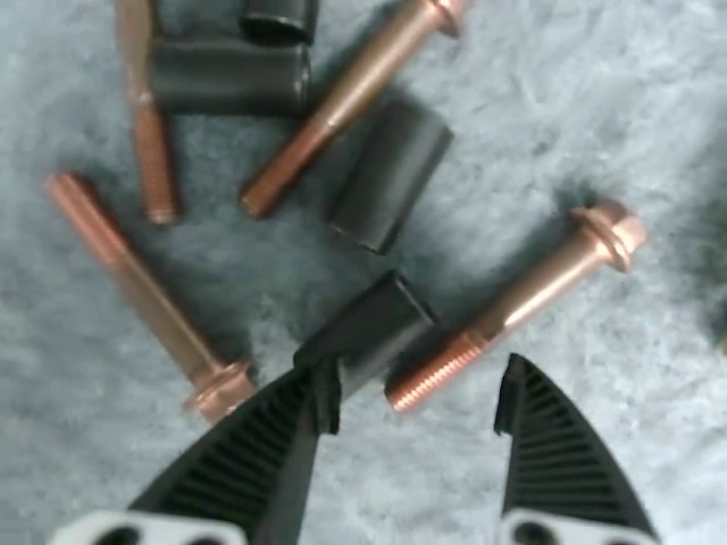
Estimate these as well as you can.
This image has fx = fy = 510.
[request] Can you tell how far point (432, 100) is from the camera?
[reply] 13.0 cm.
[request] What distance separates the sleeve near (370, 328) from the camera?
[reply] 12.5 cm.
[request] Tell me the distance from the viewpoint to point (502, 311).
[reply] 12.8 cm.
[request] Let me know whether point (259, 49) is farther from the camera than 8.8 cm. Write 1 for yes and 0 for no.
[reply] 1
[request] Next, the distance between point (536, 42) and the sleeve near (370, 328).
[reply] 8.2 cm.
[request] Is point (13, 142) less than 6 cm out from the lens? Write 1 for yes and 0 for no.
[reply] 0
